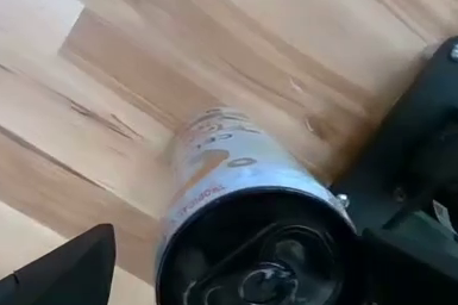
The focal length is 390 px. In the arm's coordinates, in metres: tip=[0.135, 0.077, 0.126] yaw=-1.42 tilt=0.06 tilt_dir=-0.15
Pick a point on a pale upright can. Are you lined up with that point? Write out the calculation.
Pale upright can: at (258, 271)
Where the gripper would land: (248, 239)
Offset right in the picture: about 0.002 m
Offset up in the picture: about -0.004 m
Picture right, in the arm's axes = (cos(yaw), sin(yaw)) = (cos(-1.42), sin(-1.42)) = (0.150, -0.989)
Picture up, in the arm's axes = (-sin(yaw), cos(yaw)) = (0.989, 0.150)
Move = offset right * picture right + offset up * picture up = 0.002 * (0.150, -0.989) + (-0.004) * (0.989, 0.150) = (-0.004, -0.003) m
Goal = tip + move = (0.135, 0.077) + (-0.004, -0.003) = (0.131, 0.074) m
Length of the move = sqrt((-0.004)^2 + (-0.003)^2) = 0.005 m
Lined up (within 0.02 m)? 0.005 < 0.02, so yes
